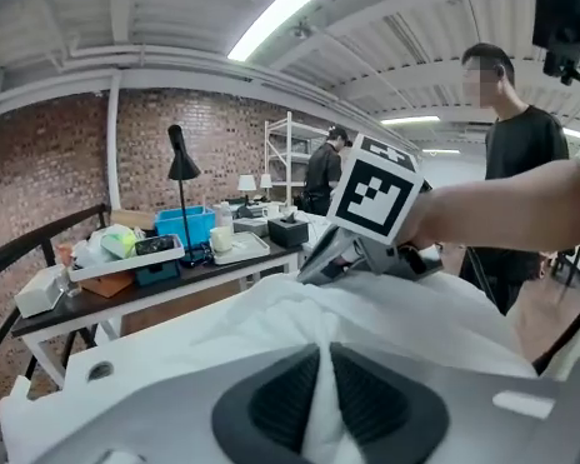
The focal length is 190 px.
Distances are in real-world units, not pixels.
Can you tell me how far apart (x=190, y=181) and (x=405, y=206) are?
2.84 metres

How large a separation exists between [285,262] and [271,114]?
297.5 cm

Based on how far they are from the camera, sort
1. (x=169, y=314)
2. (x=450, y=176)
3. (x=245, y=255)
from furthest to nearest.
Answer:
(x=450, y=176), (x=169, y=314), (x=245, y=255)

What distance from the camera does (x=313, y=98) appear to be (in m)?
3.08

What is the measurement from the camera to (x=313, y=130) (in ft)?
9.03

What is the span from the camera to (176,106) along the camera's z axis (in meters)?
2.17

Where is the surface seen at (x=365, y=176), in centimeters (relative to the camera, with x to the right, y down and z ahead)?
(5.9, -4.5, 14.1)

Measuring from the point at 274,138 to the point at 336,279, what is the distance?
3261mm

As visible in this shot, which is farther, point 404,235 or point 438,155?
point 438,155

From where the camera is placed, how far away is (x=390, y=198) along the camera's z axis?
5.45 inches

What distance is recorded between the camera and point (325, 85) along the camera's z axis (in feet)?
10.53

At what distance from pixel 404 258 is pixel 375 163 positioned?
115 mm

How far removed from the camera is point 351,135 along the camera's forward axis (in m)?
4.13

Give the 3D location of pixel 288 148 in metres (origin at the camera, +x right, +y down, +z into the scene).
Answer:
(-0.042, -1.138, 2.502)

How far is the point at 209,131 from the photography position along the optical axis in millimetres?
2490

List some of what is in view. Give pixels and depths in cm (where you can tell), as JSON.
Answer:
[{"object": "black lamp", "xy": [178, 148], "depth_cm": 60.5}, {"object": "blue bin", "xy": [176, 225], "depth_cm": 87.0}, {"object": "brick wall", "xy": [38, 174]}, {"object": "cluttered desk", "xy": [161, 264], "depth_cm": 57.7}]

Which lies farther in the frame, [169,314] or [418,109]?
[418,109]

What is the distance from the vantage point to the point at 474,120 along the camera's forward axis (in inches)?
99.96
